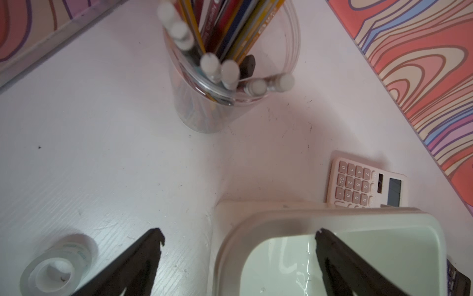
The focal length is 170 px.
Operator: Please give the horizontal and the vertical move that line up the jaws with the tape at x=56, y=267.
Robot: Left: 7.5 inches, down: 3.8 inches
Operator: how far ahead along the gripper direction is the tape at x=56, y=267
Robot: 1.5 inches
